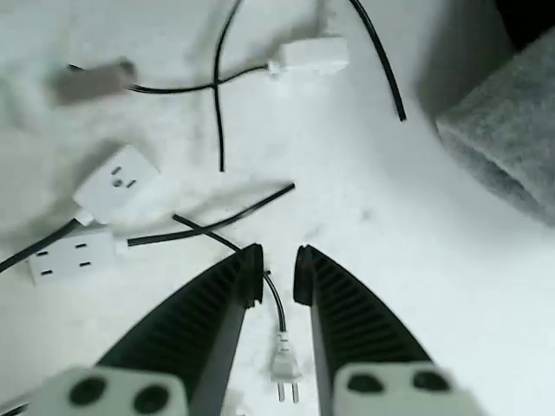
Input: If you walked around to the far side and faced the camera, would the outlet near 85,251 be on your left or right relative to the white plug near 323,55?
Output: right
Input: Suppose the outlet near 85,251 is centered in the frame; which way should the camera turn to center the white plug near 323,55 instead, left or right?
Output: right
